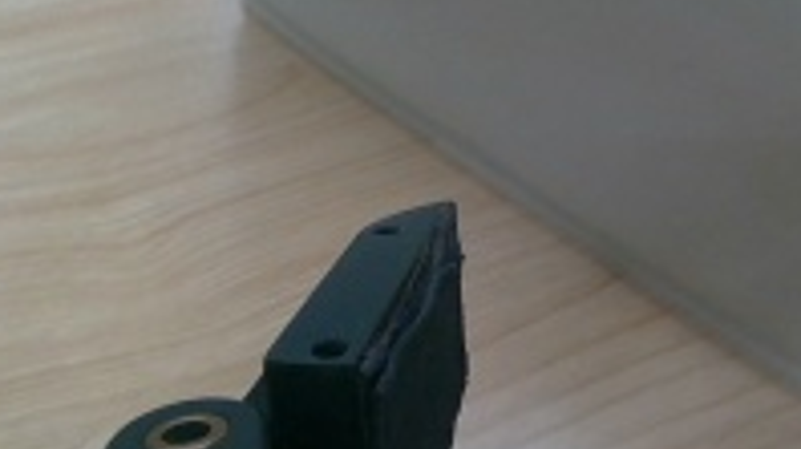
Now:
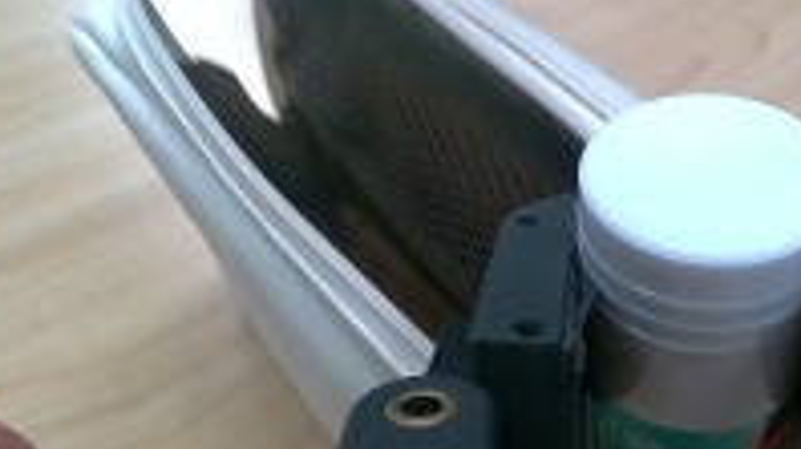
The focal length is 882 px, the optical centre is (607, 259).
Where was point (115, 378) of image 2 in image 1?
[89, 169]
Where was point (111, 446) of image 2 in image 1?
[66, 241]
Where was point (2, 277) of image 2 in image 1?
out of view
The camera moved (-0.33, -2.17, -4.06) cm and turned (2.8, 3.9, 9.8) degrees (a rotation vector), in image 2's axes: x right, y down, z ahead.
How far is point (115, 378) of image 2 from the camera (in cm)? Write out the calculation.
In image 1: (89, 169)
Lens distortion: small
Without the rotation = (89, 169) rotated by (-2.8, -3.9, -9.8) degrees = (1, 308)
Shift in x = 1 - 115 = -114 px
Pixels from centre = 1 - 607 = -606 px
Depth = (focal length * move right - pixels from centre * move ahead) / shift = (882 * (-0.33) - (-606) * (-4.06)) / (-114) = (-291.06 - 2460.36) / (-114) = -2751.42 / (-114) = 24.1 cm
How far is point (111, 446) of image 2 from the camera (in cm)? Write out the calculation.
In image 1: (66, 241)
Lens distortion: small
Without the rotation = (66, 241) rotated by (-2.8, -3.9, -9.8) degrees = (-13, 386)
Shift in x = -13 - 111 = -124 px
Pixels from centre = -13 - 607 = -620 px
Depth = (focal length * move right - pixels from centre * move ahead) / shift = (882 * (-0.33) - (-620) * (-4.06)) / (-124) = (-291.06 - 2517.2) / (-124) = -2808.26 / (-124) = 22.6 cm
